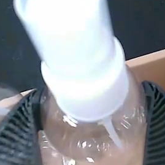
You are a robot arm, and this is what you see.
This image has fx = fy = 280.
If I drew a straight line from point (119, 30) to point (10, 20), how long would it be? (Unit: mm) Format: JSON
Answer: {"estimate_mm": 98}
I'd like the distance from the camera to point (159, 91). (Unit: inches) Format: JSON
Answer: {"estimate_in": 4.7}
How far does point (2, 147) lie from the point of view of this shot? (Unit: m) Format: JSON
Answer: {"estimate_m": 0.096}
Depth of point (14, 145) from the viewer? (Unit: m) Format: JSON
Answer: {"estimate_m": 0.097}
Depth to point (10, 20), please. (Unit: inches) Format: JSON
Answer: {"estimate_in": 9.9}
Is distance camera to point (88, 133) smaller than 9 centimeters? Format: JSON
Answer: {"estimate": false}
